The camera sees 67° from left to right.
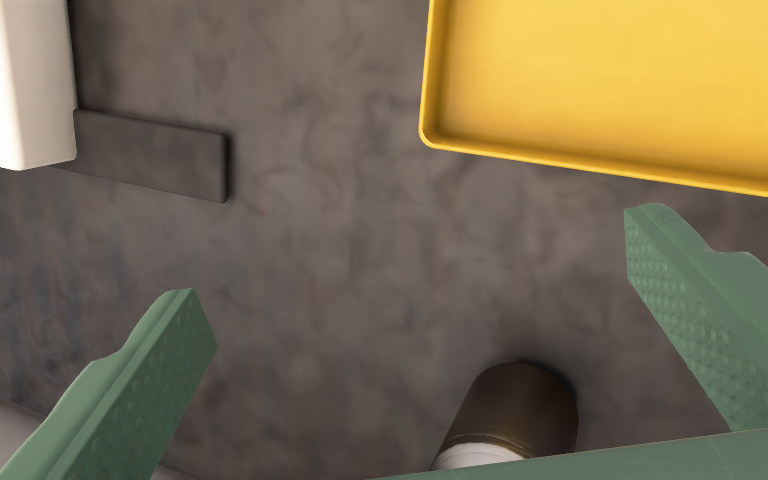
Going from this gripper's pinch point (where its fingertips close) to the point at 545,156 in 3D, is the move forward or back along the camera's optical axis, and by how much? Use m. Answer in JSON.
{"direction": "forward", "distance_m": 0.145}

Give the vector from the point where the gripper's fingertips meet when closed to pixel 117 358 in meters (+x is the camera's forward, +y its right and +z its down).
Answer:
(-0.025, -0.064, 0.015)

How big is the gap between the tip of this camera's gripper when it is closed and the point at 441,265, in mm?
214

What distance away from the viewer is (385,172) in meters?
0.361

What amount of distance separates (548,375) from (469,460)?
0.295 ft

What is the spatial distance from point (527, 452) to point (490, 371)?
7.7 centimetres

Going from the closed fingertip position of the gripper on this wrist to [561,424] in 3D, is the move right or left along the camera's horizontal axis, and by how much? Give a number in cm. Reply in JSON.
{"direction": "right", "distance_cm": 8.9}

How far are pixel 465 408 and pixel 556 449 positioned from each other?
2.07 inches

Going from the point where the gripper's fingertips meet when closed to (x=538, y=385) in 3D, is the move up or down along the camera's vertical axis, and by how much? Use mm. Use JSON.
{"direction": "down", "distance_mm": 71}

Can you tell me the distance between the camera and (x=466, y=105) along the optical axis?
32.6cm

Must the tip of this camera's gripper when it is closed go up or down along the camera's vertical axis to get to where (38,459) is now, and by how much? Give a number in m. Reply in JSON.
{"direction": "down", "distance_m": 0.027}

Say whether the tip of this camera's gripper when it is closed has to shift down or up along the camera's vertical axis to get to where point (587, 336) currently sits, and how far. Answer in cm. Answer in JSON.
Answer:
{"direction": "down", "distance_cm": 4.5}

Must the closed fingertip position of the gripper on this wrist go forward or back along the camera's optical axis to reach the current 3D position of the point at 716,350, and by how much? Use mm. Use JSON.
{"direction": "back", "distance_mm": 52}

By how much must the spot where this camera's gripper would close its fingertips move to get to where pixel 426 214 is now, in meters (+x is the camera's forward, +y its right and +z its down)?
(0.206, 0.020, -0.027)

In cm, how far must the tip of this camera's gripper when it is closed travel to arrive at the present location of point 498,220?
20.0

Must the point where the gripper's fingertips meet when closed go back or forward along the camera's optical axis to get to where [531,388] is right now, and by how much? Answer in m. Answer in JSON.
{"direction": "forward", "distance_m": 0.173}

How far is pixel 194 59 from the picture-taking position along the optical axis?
0.391m

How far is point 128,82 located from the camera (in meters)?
0.418

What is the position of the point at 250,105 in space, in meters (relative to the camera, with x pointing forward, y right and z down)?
(0.384, -0.088, -0.089)

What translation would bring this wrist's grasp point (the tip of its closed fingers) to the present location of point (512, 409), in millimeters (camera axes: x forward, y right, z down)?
(152, 61, 77)
